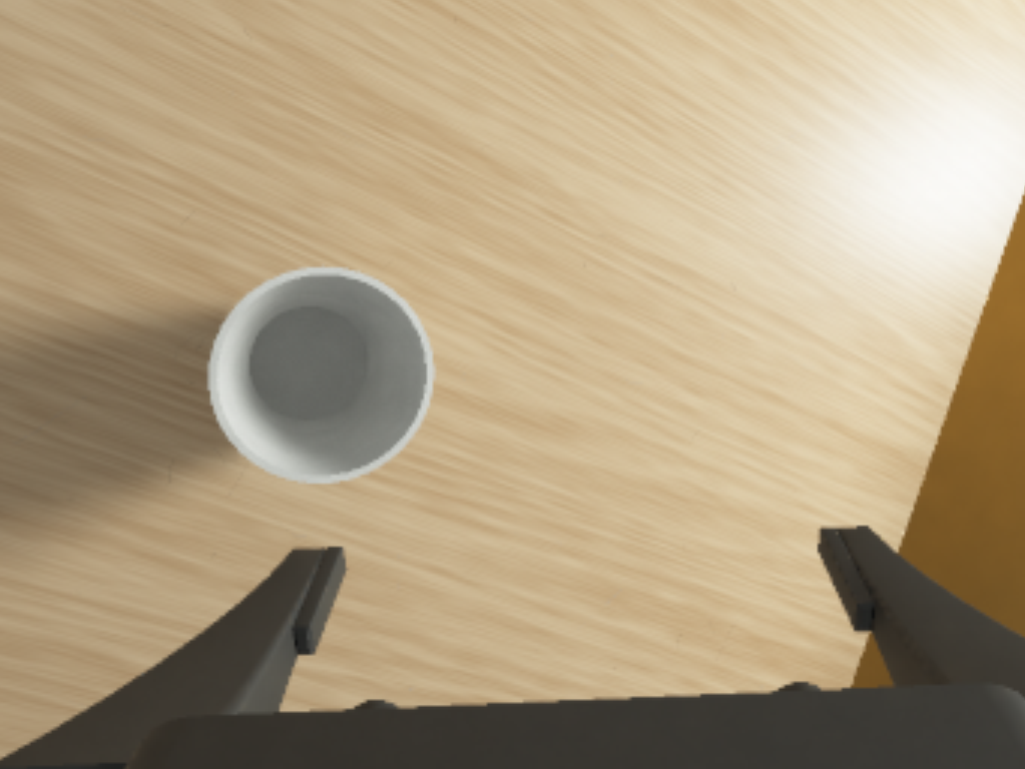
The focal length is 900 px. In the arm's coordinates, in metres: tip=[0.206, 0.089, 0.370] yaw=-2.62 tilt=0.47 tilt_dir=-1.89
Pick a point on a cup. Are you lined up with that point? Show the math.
Cup: pixel (320, 373)
Going straight down, the gripper lands at: (329, 372)
Offset right in the picture ~ -0.005 m
Offset up in the picture ~ -0.001 m
Picture right, in the arm's axes = (cos(yaw), sin(yaw)) = (cos(-2.62), sin(-2.62)) = (-0.867, -0.498)
Picture up, in the arm's axes = (-sin(yaw), cos(yaw)) = (0.498, -0.867)
Move = offset right * picture right + offset up * picture up = -0.005 * (-0.867, -0.498) + (-0.001) * (0.498, -0.867) = (0.004, 0.003) m
Goal = tip + move = (0.206, 0.089) + (0.004, 0.003) = (0.210, 0.092) m
Length of the move = sqrt(0.004**2 + 0.003**2) = 0.005 m
Lined up (within 0.02 m)? 0.005 < 0.02, so yes
